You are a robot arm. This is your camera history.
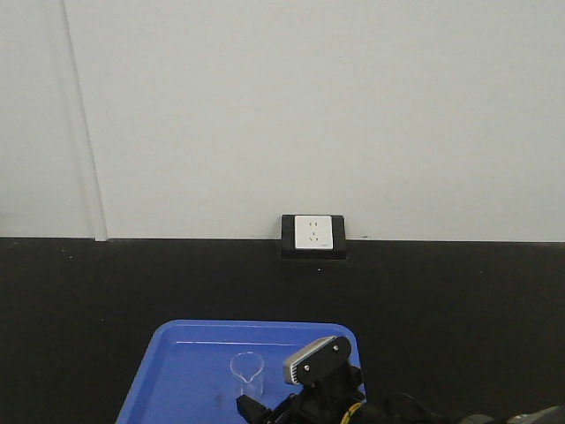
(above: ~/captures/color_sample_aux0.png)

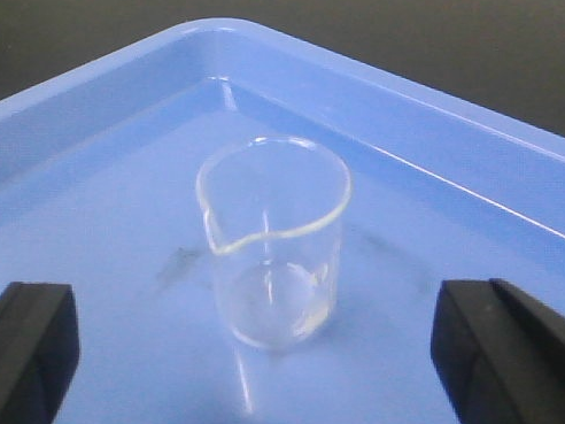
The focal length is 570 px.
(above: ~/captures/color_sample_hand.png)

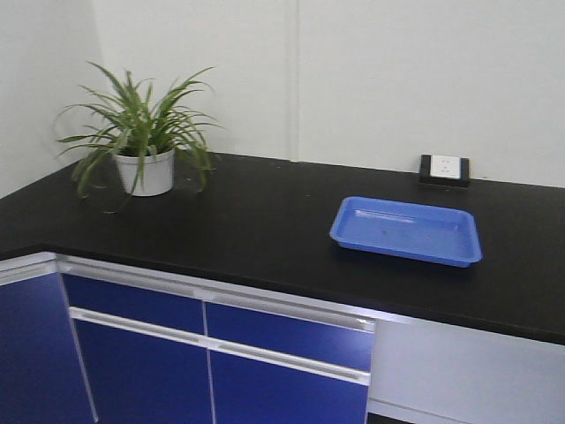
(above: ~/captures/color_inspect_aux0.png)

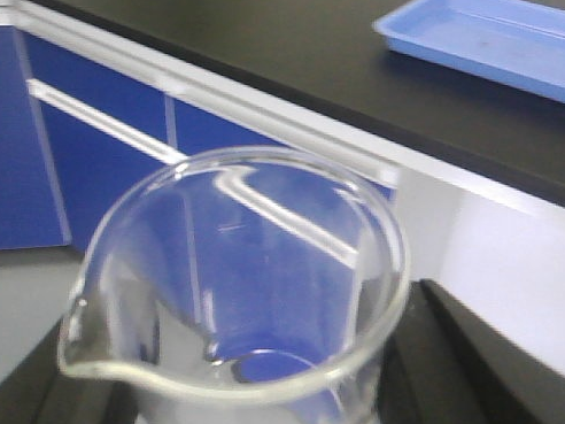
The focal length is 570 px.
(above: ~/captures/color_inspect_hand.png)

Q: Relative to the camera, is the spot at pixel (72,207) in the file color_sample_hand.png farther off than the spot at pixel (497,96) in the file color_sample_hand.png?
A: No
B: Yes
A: A: No
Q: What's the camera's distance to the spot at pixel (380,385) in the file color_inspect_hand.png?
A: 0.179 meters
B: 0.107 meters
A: B: 0.107 meters
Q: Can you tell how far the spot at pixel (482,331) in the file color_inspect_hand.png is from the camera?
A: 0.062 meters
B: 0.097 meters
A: B: 0.097 meters
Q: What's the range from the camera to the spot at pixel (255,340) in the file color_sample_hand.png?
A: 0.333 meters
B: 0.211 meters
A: B: 0.211 meters
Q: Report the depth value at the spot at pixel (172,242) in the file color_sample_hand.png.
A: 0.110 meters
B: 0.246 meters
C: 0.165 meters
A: B: 0.246 meters
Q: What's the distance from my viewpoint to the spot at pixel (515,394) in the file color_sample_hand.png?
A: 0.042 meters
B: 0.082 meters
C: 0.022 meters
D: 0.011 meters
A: B: 0.082 meters
